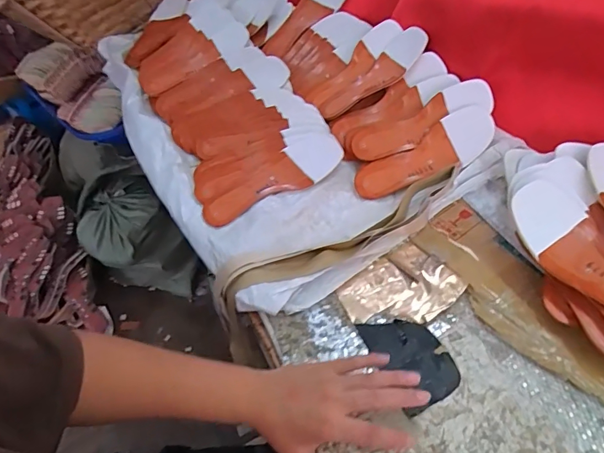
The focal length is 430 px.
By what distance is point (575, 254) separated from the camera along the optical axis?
19.06 inches

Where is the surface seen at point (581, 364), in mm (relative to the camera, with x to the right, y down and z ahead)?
(302, 149, 468)

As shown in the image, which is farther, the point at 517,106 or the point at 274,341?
the point at 517,106

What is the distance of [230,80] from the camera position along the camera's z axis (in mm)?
845

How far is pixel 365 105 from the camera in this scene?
73.9cm

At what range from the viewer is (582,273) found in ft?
1.54

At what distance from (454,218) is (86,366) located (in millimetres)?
486

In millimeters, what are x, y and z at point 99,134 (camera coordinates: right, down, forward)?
(-563, -255, 1183)

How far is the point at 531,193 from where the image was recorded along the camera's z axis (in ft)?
1.71

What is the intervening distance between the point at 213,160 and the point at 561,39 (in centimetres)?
54.5

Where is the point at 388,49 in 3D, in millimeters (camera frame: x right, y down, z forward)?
(156, -321, 758)

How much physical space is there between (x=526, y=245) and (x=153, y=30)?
0.96 m

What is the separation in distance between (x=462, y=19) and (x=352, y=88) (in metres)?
0.20

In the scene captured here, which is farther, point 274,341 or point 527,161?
point 527,161

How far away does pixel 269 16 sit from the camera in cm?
91.6

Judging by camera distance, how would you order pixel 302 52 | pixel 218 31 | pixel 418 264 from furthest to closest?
pixel 218 31
pixel 302 52
pixel 418 264

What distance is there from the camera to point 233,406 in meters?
0.43

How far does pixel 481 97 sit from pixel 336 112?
0.24m

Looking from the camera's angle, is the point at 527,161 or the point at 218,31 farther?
the point at 218,31

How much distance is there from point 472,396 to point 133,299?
1257 mm

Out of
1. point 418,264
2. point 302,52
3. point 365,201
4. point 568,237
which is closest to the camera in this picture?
point 568,237

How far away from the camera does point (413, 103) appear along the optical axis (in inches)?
27.94

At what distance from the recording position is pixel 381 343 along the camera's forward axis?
50.8 centimetres
